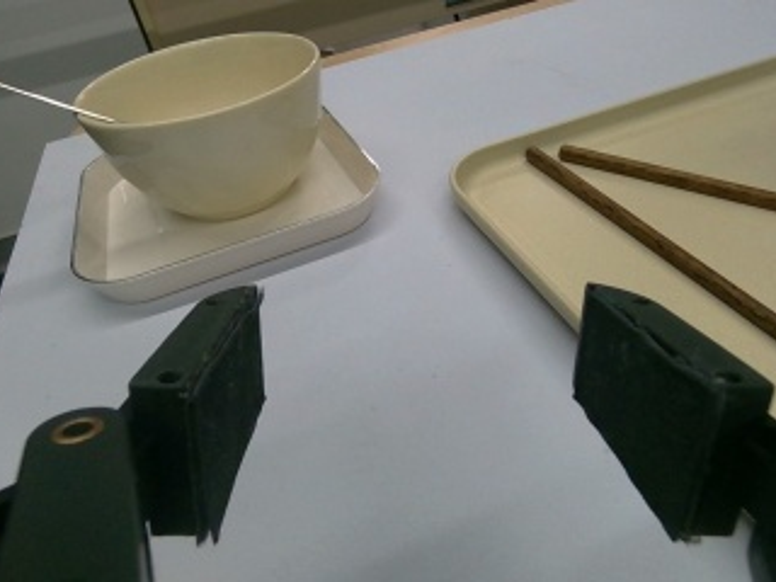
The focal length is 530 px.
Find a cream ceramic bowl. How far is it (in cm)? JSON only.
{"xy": [219, 149], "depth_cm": 22.8}
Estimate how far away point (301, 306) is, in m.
0.22
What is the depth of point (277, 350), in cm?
20.6
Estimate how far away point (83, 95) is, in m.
0.26
